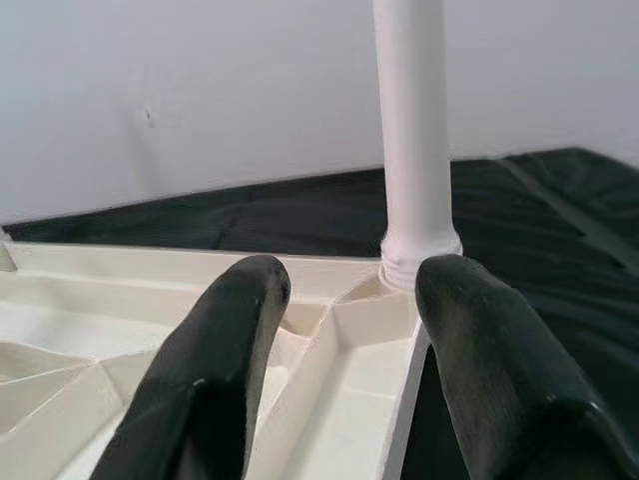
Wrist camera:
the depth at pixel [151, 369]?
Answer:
6.2cm
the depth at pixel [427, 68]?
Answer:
19.1cm
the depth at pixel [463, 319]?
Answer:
7.4cm
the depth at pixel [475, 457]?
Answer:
6.9cm
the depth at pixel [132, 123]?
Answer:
68.6cm
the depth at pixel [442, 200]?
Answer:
21.8cm
